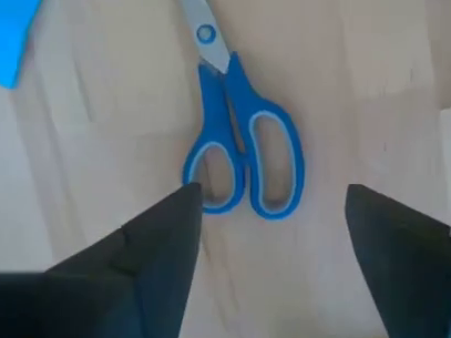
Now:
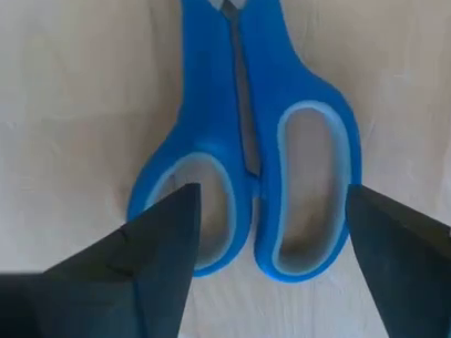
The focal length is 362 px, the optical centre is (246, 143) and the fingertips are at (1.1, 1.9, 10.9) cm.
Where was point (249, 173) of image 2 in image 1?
[240, 153]
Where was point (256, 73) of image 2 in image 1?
[235, 100]
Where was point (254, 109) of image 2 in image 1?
[235, 117]
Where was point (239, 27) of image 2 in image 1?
[225, 80]
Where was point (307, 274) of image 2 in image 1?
[282, 212]
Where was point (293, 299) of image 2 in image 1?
[277, 231]
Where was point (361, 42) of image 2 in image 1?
[292, 82]
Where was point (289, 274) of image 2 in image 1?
[272, 213]
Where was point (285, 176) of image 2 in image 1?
[258, 155]
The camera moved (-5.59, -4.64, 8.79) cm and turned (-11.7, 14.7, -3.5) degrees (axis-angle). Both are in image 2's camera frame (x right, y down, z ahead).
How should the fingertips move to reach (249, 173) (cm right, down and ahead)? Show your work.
Match in image 1: (240, 153)
Lens distortion: small
With the camera's turn undone = (240, 153) rotated by (11.7, -14.7, 3.5) degrees = (145, 74)
Disparity in x = 145 - 249 = -104 px
Pixels from centre = 145 - 246 = -101 px
Depth = (focal length * move right - pixels from centre * move ahead) / disparity = (362 * (-5.59) - (-101) * 8.79) / (-104) = (-2023.58 - (-887.79)) / (-104) = -1135.79 / (-104) = 10.9 cm
Right of the camera = (x - centre x) * depth / focal length = (249 - 246) * 10.9 / 362 = 0.1 cm
Down from the camera = (y - centre y) * depth / focal length = (173 - 143) * 10.9 / 362 = 0.9 cm
Offset = (right, down, depth) - fingertips = (0.1, 0.9, 10.9) - (1.1, 1.9, 10.9) = (-1.0, -1.0, 0.0) cm
Between the fingers? yes
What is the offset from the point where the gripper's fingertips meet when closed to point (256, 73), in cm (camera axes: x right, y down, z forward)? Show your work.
Match in image 1: (235, 100)
Lens distortion: small
With the camera's turn undone = (235, 100) rotated by (11.7, -14.7, 3.5) degrees = (141, 14)
Disparity in x = 141 - 256 = -115 px
Pixels from centre = 141 - 246 = -105 px
Depth = (focal length * move right - pixels from centre * move ahead) / disparity = (362 * (-5.59) - (-105) * 8.79) / (-115) = (-2023.58 - (-922.95)) / (-115) = -1100.63 / (-115) = 9.6 cm
Right of the camera = (x - centre x) * depth / focal length = (256 - 246) * 9.6 / 362 = 0.3 cm
Down from the camera = (y - centre y) * depth / focal length = (73 - 143) * 9.6 / 362 = -1.9 cm
Offset = (right, down, depth) - fingertips = (0.3, -1.9, 9.6) - (1.1, 1.9, 10.9) = (-0.8, -3.8, -1.3) cm
Between the fingers? no
